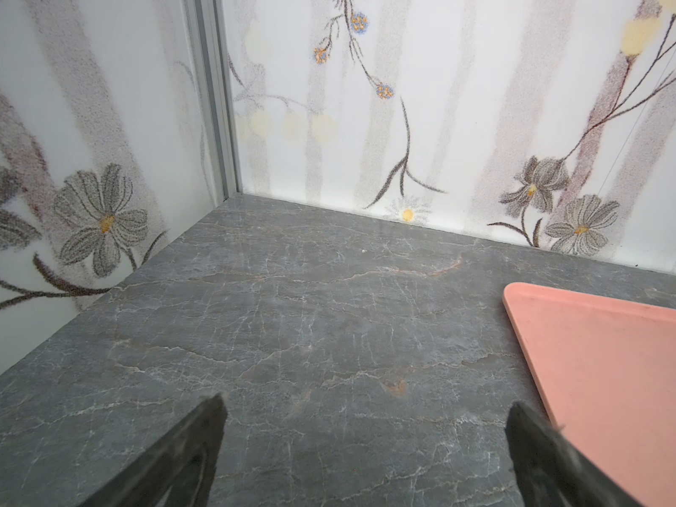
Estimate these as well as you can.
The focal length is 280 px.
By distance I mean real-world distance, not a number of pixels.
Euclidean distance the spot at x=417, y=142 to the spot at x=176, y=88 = 13.3 in
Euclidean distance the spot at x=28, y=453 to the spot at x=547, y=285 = 19.2 in
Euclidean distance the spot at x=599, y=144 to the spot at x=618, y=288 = 7.7 in
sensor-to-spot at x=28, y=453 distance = 7.4 in
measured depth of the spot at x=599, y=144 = 14.8 in
